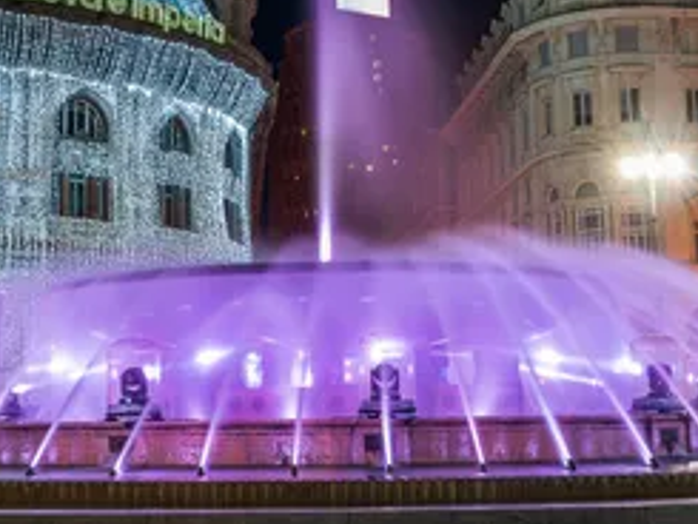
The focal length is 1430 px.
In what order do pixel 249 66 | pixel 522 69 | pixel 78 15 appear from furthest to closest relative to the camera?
1. pixel 522 69
2. pixel 249 66
3. pixel 78 15

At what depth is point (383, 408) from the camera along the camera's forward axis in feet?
64.4

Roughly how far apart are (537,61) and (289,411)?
173ft

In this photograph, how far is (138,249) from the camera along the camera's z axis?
55.8 metres

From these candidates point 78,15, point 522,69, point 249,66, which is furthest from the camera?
point 522,69

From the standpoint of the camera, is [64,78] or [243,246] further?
[243,246]

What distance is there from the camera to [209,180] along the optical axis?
60.4 metres

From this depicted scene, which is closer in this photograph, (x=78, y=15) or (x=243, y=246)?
(x=78, y=15)

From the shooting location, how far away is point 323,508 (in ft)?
50.5

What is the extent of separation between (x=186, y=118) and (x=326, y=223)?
14.0 m

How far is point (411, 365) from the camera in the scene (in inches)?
920

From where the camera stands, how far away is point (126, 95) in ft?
186

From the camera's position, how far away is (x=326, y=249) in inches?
1765

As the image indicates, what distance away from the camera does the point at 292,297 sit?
2309 cm

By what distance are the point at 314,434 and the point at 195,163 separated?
137ft

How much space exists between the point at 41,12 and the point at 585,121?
28873 mm

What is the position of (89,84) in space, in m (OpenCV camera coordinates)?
(-10.13, -6.95, 55.42)

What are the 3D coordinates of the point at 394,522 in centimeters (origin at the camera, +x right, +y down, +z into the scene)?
(45, 259, 1447)

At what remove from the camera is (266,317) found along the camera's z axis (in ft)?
77.1

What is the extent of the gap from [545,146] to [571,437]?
53130 mm

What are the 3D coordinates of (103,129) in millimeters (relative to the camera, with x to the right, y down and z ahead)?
(-9705, -5245, 56316)

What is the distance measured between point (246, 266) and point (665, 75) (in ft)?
162

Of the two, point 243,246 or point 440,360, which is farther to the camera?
point 243,246
